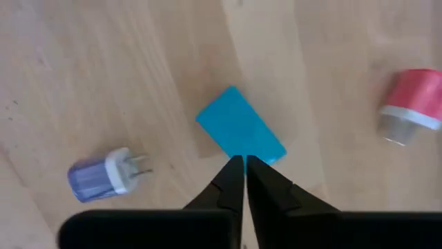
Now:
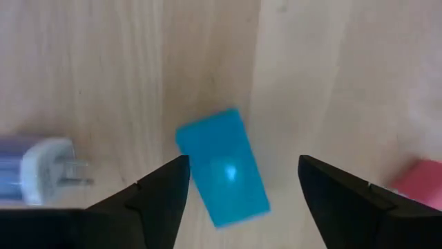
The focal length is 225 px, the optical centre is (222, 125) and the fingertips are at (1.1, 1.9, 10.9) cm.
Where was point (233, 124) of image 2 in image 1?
[235, 97]
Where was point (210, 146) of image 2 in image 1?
[223, 117]
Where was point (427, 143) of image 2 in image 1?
[401, 57]
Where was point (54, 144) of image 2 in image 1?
[119, 151]
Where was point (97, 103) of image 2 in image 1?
[137, 116]
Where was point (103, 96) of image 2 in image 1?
[139, 109]
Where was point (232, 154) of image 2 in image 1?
[240, 117]
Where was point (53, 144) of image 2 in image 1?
[118, 151]
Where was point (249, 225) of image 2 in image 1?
[275, 166]
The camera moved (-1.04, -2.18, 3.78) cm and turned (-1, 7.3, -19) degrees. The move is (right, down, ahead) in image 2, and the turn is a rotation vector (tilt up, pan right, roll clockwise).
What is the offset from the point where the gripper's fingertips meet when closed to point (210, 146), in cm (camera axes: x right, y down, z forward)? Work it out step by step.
Match in image 1: (223, 117)
Lens distortion: small
Corrected for the turn = (223, 117) rotated by (1, -7.3, 19) degrees = (198, 109)
Shift in y = 109 − 146 = -37 px
Pixels from centre = 109 − 125 = -16 px
Depth = (focal length × move down − pixels from centre × move ahead) ÷ shift = (225 × (-2.18) − (-16) × 3.78) ÷ (-37) = (-490.5 − (-60.48)) ÷ (-37) = -430.02 ÷ (-37) = 11.6 cm
Right of the camera = (x − centre x) × depth ÷ focal length = (210 − 222) × 11.6 ÷ 225 = -0.6 cm
Down from the camera = (y − centre y) × depth ÷ focal length = (146 − 125) × 11.6 ÷ 225 = 1.1 cm
From the fingertips = (right, down, depth) − fingertips = (-0.6, 1.1, 11.6) − (1.1, 1.9, 10.9) = (-1.7, -0.8, 0.7) cm
Is that point where the fingertips would close? maybe
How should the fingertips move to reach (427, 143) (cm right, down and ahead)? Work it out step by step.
Match in image 1: (401, 57)
Lens distortion: small
Corrected for the turn = (401, 57) rotated by (1, -7.3, 19) degrees = (371, 111)
Shift in x = 371 − 427 = -56 px
Pixels from centre = 371 − 222 = 149 px
Depth = (focal length × move right − pixels from centre × move ahead) ÷ shift = (225 × (-1.04) − 149 × 3.78) ÷ (-56) = (-234 − 563.22) ÷ (-56) = -797.22 ÷ (-56) = 14.2 cm
Right of the camera ≈ 13.1 cm
Down from the camera ≈ 1.1 cm
From the fingertips = (right, down, depth) − fingertips = (13.1, 1.1, 14.2) − (1.1, 1.9, 10.9) = (12.0, -0.8, 3.3) cm
Is that point where the fingertips would close? no
